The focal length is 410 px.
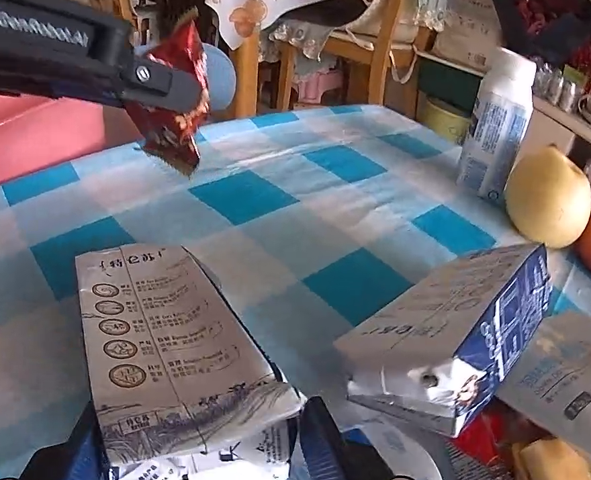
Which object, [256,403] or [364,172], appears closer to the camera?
[256,403]

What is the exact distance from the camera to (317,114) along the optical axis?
43.3 cm

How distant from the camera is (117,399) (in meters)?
0.102

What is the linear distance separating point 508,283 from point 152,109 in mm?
165

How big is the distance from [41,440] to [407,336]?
14.1 cm

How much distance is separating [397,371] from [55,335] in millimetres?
147

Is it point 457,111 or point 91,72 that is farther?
point 457,111

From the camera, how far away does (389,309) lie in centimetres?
17.3

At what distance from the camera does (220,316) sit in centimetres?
14.3

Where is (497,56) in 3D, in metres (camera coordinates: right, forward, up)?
(0.179, 0.296, 0.159)

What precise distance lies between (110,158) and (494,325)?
0.279 metres

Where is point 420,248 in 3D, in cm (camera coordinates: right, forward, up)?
(8.3, 26.5, -0.4)

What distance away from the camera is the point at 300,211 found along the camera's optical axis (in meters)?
0.273

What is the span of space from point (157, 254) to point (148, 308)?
41mm

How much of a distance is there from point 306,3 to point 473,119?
1164 millimetres

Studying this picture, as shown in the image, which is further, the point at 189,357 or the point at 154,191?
the point at 154,191

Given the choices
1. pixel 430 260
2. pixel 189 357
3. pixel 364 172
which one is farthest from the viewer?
pixel 364 172

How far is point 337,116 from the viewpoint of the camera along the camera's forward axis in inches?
17.54

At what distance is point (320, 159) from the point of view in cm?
34.6

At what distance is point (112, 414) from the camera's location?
0.096 m

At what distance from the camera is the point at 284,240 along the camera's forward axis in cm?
24.4

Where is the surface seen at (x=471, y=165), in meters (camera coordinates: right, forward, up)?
(0.160, 0.344, 0.070)

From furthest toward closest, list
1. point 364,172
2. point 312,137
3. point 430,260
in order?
point 312,137 > point 364,172 > point 430,260
